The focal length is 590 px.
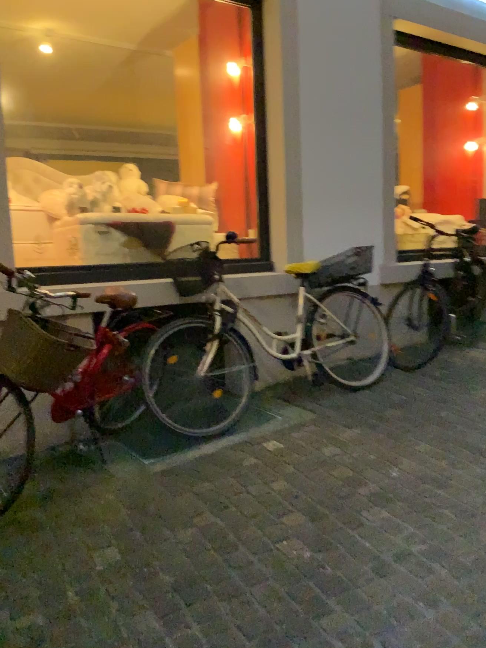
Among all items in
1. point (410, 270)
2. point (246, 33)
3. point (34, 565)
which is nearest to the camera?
point (34, 565)

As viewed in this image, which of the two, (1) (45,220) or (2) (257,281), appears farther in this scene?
(2) (257,281)

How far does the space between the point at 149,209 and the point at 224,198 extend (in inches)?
42.9

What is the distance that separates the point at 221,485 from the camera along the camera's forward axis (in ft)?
9.04

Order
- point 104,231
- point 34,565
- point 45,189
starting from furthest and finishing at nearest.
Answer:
1. point 104,231
2. point 45,189
3. point 34,565

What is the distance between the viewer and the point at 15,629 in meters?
1.89

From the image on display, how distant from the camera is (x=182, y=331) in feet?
11.5

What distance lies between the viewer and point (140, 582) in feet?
6.83

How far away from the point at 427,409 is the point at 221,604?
1995mm

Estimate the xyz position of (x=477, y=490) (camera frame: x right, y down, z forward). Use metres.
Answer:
(1.02, 0.72, 2.56)

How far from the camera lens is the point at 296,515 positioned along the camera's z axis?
2.44 m

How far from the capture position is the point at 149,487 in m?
2.77

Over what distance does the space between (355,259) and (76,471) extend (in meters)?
2.12

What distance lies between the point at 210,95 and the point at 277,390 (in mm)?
2471

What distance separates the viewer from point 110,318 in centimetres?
362

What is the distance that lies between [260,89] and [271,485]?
110 inches

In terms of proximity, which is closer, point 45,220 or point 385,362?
point 45,220

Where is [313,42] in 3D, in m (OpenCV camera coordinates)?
(0.51, -2.03, 4.22)

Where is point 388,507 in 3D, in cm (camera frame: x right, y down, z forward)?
(61, 76, 246)

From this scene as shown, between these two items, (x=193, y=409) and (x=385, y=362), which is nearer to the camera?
(x=193, y=409)

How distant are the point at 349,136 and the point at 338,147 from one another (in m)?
0.15

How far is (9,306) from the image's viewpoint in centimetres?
244

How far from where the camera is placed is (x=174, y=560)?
2.19 meters
